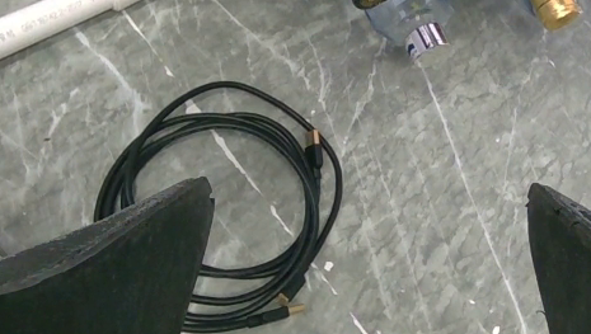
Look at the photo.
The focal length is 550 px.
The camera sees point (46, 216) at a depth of 40.2 cm.
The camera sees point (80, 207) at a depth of 40.8 cm.
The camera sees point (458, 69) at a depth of 51.5 cm.
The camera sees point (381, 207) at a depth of 44.5 cm.
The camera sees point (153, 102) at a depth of 44.7 cm.
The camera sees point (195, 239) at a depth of 14.6 cm.
